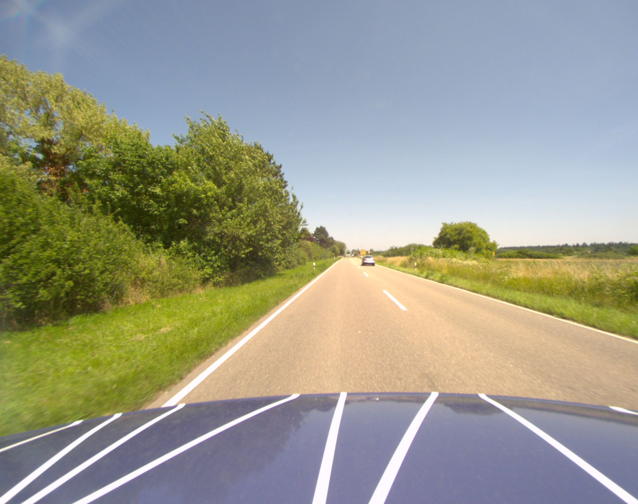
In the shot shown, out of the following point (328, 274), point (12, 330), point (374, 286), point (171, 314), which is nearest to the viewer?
point (12, 330)

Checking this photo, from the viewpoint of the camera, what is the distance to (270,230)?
1787 centimetres

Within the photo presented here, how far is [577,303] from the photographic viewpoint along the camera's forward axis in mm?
7993

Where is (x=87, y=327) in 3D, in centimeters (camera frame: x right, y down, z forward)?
(-591, 196, 755)

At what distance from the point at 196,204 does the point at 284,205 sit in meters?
6.15

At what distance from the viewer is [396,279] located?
17414 millimetres

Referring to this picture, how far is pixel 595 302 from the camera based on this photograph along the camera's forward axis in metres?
7.25

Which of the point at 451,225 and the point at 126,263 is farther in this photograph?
the point at 451,225

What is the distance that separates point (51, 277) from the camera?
274 inches

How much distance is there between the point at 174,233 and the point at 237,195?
4.04 metres

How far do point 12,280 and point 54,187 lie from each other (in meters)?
11.2

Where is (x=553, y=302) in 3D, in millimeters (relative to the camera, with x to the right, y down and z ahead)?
(7772, 1674, 8134)

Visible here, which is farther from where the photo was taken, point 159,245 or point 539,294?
point 159,245

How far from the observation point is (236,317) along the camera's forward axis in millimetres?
6880

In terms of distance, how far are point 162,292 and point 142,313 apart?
8.61ft

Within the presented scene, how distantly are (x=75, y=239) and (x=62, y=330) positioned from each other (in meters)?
2.31

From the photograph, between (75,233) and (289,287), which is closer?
(75,233)

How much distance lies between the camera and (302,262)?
3863cm

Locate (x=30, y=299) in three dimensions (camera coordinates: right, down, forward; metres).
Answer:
(-6.47, 1.09, 6.75)

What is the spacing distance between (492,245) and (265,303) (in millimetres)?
31842

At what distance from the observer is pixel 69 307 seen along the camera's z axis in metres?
8.41

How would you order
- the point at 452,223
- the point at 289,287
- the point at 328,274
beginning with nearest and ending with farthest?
the point at 289,287 < the point at 328,274 < the point at 452,223

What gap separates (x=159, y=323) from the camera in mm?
7592
